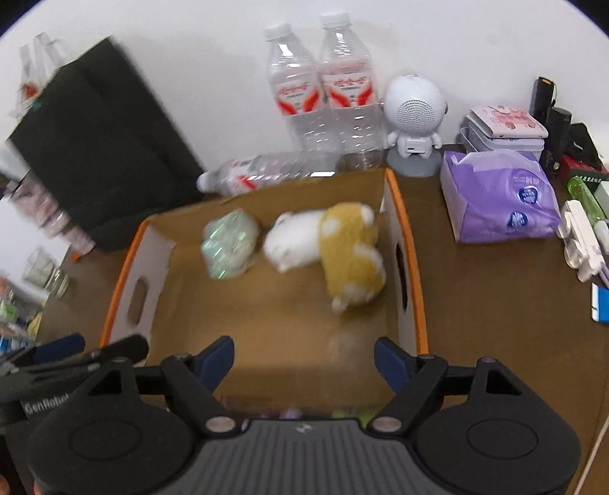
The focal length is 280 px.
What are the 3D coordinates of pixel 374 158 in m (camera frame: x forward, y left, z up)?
(0.369, -0.097, 0.164)

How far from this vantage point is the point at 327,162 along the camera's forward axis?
322 millimetres

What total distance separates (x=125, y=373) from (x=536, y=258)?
1.221ft

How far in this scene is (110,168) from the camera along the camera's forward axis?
30.1cm

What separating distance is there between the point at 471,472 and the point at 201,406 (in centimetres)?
6.3

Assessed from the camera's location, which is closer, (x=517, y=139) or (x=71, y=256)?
(x=517, y=139)

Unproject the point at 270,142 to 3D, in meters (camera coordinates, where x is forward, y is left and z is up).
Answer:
(0.410, 0.055, 0.208)

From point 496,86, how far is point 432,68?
106 mm

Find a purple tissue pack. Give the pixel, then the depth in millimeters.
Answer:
(498,197), 239 millimeters

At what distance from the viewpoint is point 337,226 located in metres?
0.268

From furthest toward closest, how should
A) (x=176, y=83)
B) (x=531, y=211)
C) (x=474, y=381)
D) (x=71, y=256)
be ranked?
(x=71, y=256) > (x=176, y=83) > (x=531, y=211) > (x=474, y=381)

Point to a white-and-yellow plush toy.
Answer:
(342, 252)

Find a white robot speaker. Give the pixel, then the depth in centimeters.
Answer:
(415, 114), 27.9 centimeters

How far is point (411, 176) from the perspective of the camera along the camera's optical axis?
355mm

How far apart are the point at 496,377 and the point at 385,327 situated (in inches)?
7.59

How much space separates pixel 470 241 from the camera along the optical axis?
274 mm

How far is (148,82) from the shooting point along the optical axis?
0.298m

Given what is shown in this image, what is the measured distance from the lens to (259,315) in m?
0.306

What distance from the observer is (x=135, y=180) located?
320 mm

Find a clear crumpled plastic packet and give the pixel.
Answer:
[228, 244]
